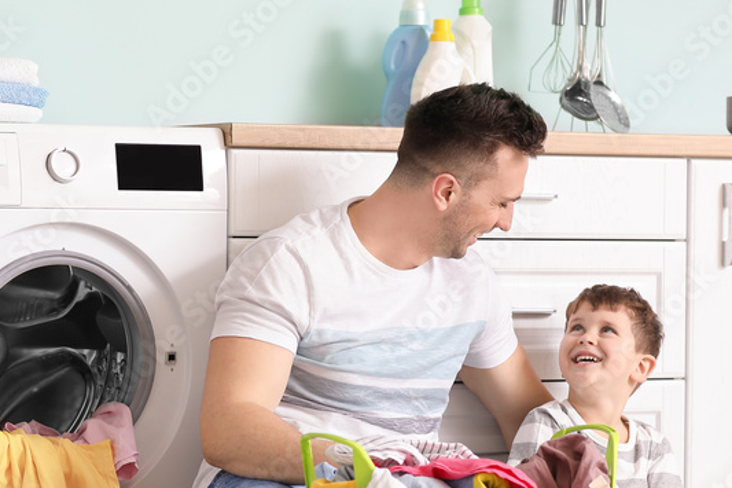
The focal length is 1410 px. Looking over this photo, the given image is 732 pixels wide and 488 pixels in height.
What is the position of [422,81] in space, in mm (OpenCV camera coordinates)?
(108, -313, 2769)

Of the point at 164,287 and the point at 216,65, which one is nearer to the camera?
the point at 164,287

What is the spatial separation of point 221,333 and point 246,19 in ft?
3.40

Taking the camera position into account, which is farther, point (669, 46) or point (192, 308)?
point (669, 46)

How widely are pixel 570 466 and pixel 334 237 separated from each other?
1.75 ft

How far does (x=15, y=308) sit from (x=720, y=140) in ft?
4.36

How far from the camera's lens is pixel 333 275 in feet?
7.27

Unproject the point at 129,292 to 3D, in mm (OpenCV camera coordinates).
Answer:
(-401, 81, 2387)

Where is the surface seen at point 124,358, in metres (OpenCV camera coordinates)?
(-0.42, 0.20, 2.45)

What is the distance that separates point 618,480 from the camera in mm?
2384

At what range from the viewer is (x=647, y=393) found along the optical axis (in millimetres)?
2638

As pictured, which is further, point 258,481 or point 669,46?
point 669,46

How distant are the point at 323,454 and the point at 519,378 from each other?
2.01 ft

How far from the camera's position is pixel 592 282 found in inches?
104

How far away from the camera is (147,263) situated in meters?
2.39

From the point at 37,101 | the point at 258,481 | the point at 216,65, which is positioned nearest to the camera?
the point at 258,481

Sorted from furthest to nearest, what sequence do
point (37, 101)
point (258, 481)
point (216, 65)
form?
point (216, 65), point (37, 101), point (258, 481)

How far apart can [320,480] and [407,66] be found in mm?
1238

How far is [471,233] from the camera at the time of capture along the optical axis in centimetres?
225

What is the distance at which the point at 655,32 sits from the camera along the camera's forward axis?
3317mm

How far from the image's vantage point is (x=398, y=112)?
2.86 metres

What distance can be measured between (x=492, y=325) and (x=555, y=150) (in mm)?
375

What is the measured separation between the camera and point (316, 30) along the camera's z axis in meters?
3.05
